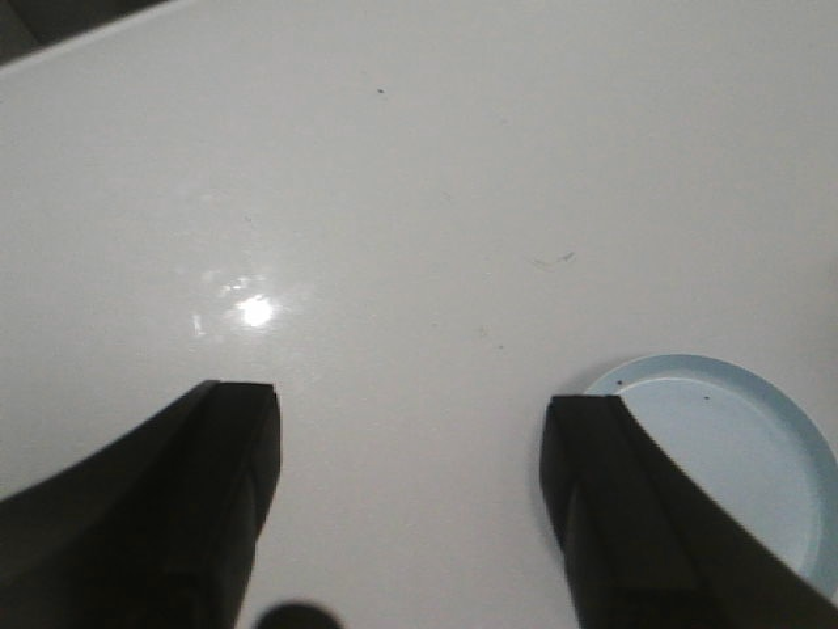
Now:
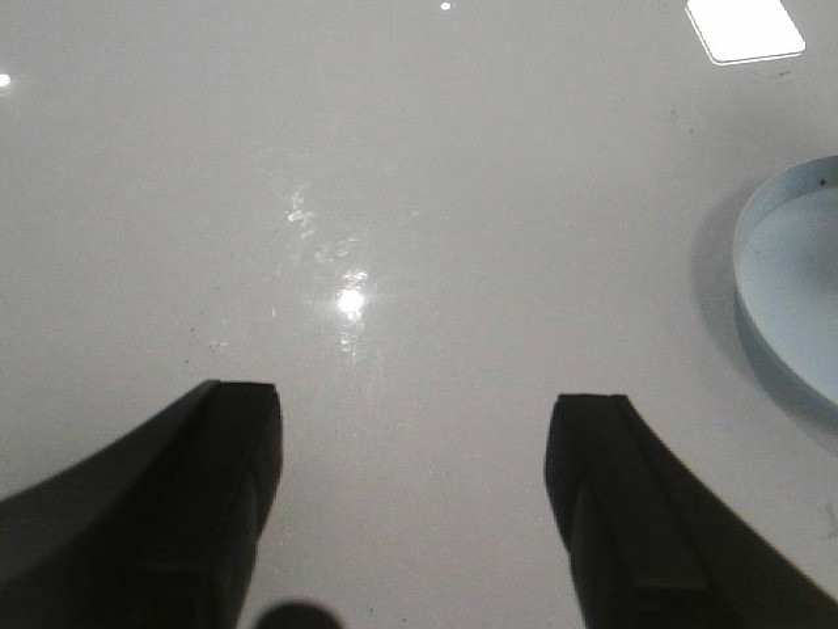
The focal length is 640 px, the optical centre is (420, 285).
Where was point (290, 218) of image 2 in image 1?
hidden
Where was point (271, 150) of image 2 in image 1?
hidden
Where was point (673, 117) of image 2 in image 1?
[471, 334]
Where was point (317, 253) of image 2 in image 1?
hidden
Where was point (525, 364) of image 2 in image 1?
out of view
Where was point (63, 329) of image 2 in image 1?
out of view
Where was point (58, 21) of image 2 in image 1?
out of view
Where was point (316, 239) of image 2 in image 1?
hidden
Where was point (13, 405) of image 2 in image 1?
out of view
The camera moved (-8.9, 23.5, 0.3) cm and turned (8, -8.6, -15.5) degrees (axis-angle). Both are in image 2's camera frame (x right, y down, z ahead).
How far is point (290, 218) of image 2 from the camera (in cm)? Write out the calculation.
Match in image 1: hidden, so can't triangulate
Depth: about 41.8 cm
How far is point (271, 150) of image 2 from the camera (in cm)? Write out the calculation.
Match in image 1: hidden, so can't triangulate
Depth: about 44.9 cm
